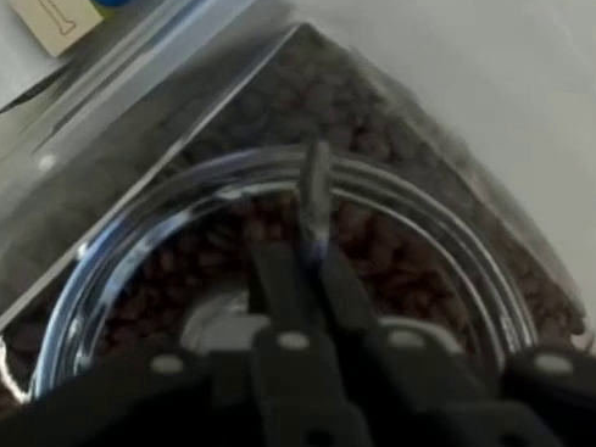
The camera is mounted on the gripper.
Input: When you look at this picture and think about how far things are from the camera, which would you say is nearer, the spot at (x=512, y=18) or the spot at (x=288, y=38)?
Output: spot at (x=288, y=38)
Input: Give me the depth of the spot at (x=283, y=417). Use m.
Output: 0.104
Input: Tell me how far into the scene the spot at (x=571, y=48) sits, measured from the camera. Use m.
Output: 0.309
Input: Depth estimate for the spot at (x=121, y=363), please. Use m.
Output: 0.118
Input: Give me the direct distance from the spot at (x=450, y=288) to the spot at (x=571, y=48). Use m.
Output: 0.112
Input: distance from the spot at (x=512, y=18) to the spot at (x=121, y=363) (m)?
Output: 0.229
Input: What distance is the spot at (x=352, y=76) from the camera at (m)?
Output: 0.259
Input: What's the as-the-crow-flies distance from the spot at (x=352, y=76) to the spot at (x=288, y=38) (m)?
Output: 0.021
